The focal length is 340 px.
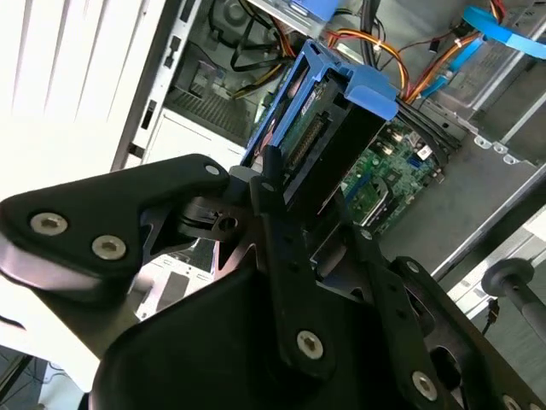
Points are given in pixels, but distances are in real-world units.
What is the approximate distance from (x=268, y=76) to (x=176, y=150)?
0.158 m

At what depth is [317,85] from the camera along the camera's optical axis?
0.472ft

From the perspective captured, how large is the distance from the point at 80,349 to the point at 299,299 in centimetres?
4.4

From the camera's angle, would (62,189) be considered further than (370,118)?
No

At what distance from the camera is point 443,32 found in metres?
0.387

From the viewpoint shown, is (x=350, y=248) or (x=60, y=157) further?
(x=60, y=157)

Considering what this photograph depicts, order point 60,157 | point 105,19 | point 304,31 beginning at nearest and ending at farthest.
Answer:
point 304,31
point 105,19
point 60,157

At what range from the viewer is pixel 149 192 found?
0.088 metres

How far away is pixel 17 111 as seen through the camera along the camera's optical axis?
1.480ft

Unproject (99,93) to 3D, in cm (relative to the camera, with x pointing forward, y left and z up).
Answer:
(43.6, 22.5, 14.3)

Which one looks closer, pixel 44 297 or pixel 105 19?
pixel 44 297

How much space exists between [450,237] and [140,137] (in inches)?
13.57

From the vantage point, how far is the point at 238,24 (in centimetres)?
38.4

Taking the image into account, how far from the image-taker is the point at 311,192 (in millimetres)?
137

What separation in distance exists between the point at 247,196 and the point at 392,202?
1.337 feet

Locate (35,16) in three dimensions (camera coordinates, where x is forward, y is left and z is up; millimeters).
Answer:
(393, 279, 219)

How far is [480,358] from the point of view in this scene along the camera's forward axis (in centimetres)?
8.9

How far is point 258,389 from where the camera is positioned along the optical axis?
0.200 feet

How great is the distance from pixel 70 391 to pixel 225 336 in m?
2.538

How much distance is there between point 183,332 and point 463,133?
1.557 feet

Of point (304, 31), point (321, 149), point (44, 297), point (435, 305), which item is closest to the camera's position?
point (44, 297)

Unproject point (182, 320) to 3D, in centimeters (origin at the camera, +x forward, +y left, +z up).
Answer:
(6.6, 1.8, -2.3)

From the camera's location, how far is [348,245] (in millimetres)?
120
